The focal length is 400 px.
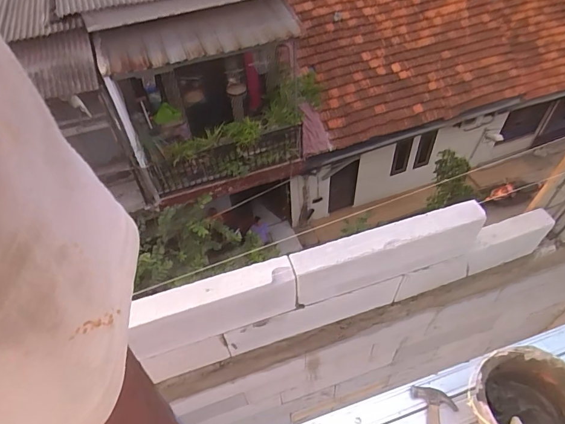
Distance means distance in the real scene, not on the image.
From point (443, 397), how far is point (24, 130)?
1.29 m

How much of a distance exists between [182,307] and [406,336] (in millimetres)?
1134

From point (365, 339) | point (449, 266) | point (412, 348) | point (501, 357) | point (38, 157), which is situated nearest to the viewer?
point (38, 157)

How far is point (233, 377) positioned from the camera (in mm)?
1429

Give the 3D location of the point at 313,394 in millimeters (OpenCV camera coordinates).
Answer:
(152, 896, 1939)

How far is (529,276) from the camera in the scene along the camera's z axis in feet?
5.37

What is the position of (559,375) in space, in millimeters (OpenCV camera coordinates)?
(734, 433, 1044)

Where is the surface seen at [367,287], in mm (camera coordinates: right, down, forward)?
(265, 238, 1244)

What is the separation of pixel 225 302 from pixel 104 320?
0.86m

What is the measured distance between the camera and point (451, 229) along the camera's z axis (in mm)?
1140

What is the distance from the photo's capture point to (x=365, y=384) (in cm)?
198.4

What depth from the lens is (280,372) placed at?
60.69 inches

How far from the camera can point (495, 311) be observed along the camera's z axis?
186.0cm

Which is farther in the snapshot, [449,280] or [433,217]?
[449,280]

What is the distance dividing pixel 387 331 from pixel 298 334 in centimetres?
47.1

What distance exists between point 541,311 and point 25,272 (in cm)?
241.6

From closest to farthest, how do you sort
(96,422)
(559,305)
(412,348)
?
(96,422), (412,348), (559,305)

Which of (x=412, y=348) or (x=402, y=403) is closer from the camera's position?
(x=402, y=403)

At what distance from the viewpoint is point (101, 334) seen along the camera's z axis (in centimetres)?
19.4

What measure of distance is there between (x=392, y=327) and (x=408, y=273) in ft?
1.45

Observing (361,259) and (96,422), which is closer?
(96,422)

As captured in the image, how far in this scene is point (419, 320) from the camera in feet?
5.37

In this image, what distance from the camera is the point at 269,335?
4.133ft
